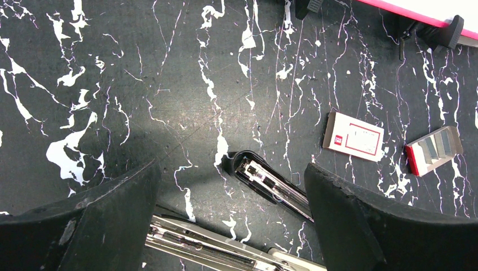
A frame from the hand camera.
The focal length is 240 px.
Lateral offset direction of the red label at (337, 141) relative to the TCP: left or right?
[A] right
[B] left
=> A
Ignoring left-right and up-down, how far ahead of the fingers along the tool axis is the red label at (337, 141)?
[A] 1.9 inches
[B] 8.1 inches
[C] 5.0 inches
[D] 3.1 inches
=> D
